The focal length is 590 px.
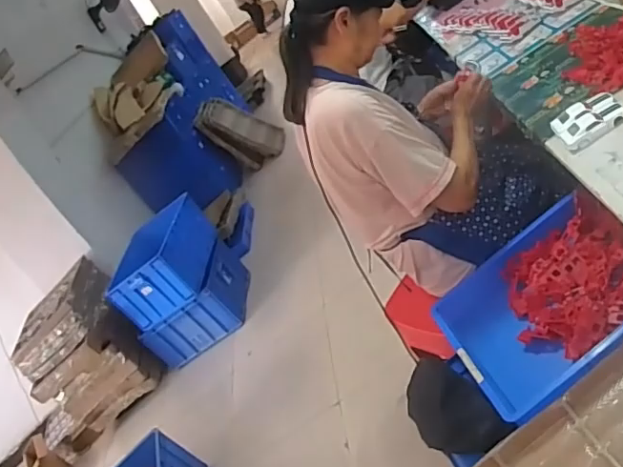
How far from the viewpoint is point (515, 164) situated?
125.1cm

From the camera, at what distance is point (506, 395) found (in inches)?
38.14

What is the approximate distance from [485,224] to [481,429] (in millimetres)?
445

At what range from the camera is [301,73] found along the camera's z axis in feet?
3.746

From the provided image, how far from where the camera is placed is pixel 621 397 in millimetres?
806

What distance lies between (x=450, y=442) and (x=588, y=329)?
1.078 feet

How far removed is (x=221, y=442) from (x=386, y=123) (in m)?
1.709

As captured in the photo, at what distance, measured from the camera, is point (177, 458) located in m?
2.204

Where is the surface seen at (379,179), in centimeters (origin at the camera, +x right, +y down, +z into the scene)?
(12.9, -10.1, 111.2)

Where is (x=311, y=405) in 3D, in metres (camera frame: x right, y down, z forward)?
(-0.034, 0.637, 2.195)

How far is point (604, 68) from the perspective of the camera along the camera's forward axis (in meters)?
1.044

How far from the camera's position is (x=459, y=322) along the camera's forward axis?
3.787 feet

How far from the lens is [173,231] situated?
2.758 m

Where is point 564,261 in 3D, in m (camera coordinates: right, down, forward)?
(0.480, 0.057, 1.053)

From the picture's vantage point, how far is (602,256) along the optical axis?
3.272ft
